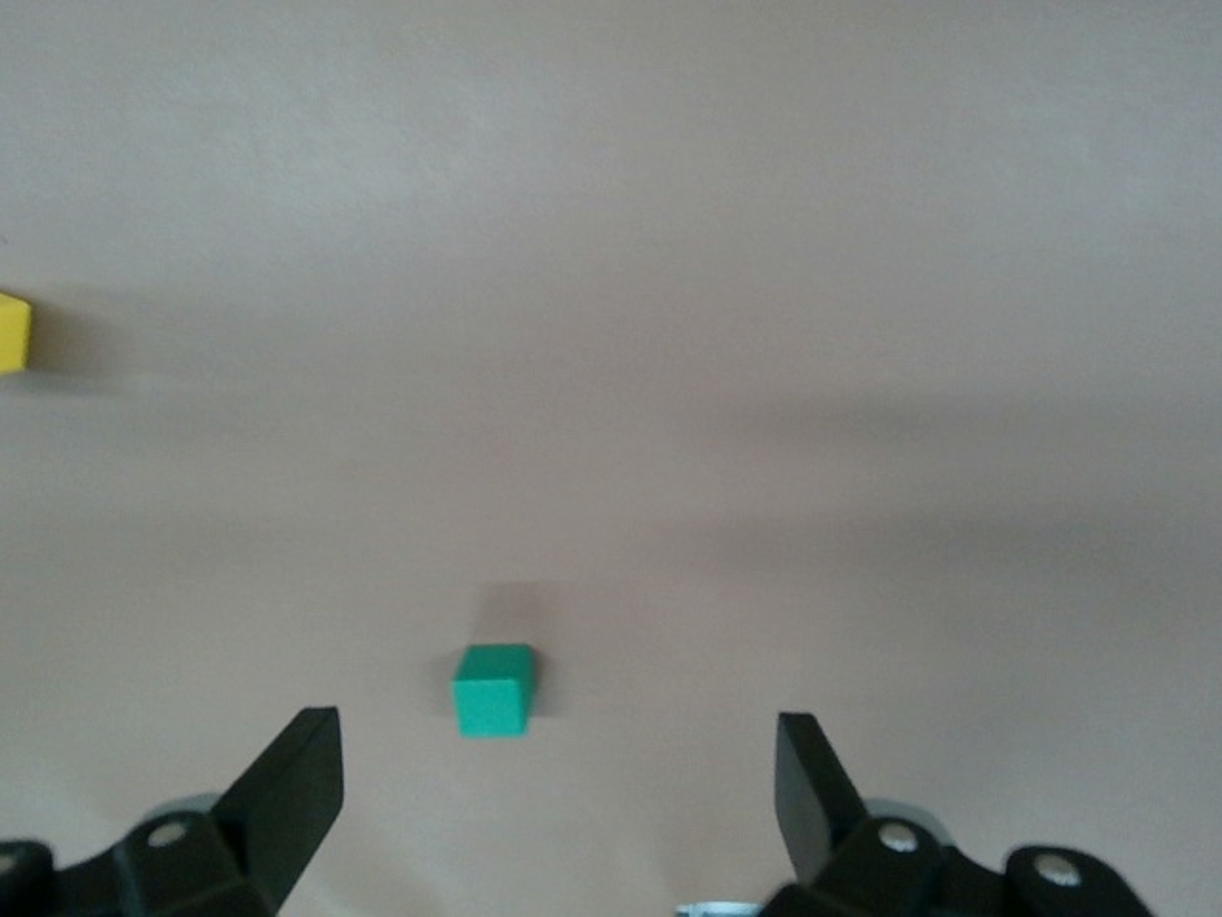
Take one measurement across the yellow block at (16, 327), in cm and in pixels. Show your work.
True size ≈ 5.0 cm
Opposite edges: (16, 298), (16, 371)
Apparent size = 371 − 298 = 73 px
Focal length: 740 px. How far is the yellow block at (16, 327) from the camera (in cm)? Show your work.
Depth = focal length × true size / apparent size = 740 × 5.0 / 73 = 50.7 cm
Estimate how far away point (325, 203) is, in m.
0.48
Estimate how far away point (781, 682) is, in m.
0.57
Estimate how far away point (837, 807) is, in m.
0.12
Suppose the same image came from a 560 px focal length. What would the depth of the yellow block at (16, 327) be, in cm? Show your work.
Depth = focal length × true size / apparent size = 560 × 5.0 / 73 = 38.4 cm
